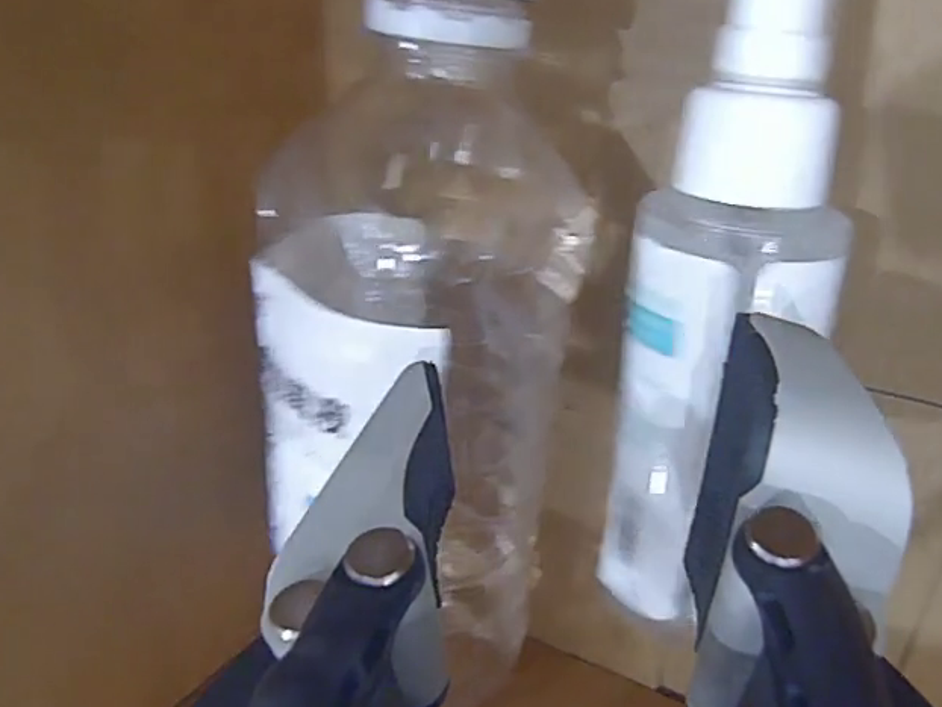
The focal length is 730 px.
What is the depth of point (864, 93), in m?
0.133
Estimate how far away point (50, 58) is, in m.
0.127
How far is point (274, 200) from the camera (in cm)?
13.3
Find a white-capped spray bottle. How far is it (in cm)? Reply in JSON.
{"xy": [742, 233], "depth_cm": 11.9}
